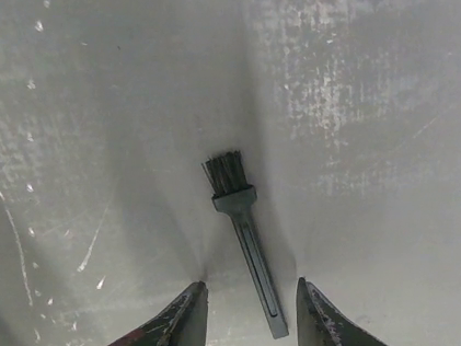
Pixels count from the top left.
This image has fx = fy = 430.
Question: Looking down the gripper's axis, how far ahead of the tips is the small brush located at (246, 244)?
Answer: 1.0 cm.

